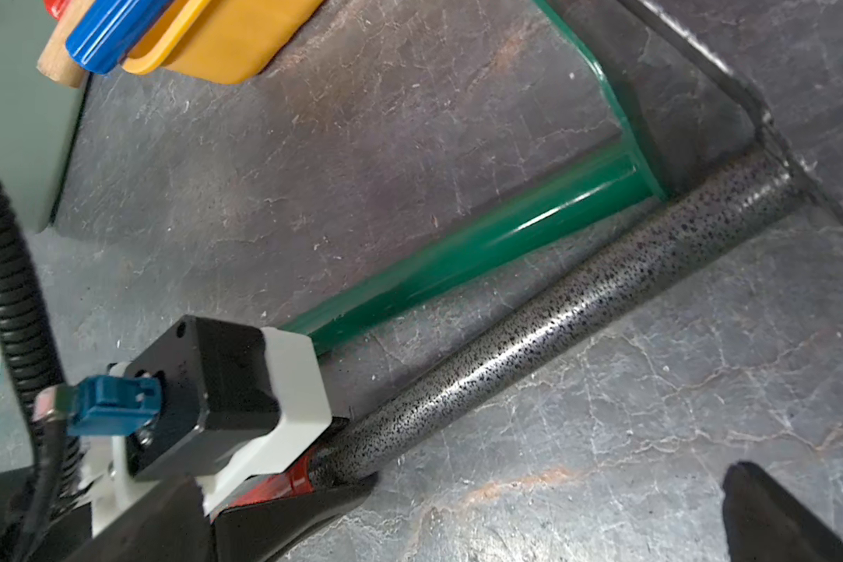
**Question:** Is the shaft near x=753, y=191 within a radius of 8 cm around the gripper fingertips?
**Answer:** no

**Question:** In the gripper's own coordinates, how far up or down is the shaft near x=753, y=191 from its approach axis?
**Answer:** up: 2.7 cm

